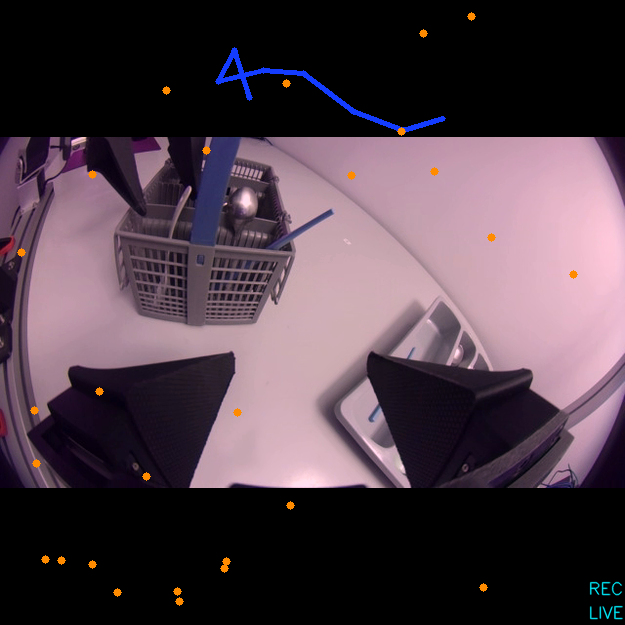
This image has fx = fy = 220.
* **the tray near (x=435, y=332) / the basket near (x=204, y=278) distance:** 458 millimetres
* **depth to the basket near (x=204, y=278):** 174 millimetres
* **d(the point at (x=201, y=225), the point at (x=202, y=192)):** 25 millimetres
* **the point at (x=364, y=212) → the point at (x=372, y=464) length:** 699 millimetres
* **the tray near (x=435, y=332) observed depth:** 423 millimetres
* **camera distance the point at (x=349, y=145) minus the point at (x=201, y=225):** 505 millimetres
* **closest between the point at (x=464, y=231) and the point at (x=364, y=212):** the point at (x=464, y=231)
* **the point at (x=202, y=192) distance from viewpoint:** 117 millimetres
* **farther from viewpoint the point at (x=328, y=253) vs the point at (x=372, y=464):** the point at (x=328, y=253)
